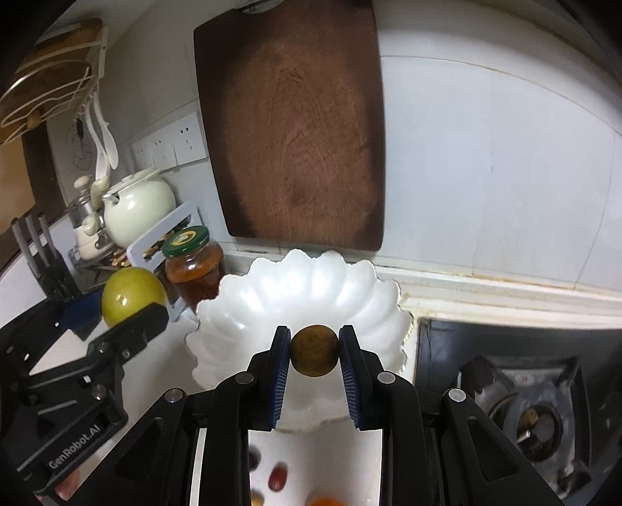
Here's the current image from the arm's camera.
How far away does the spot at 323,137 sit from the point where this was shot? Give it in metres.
Close to 0.260 m.
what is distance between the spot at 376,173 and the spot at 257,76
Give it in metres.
It comes to 0.202 m.
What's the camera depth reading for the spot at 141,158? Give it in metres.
0.403 m or so.
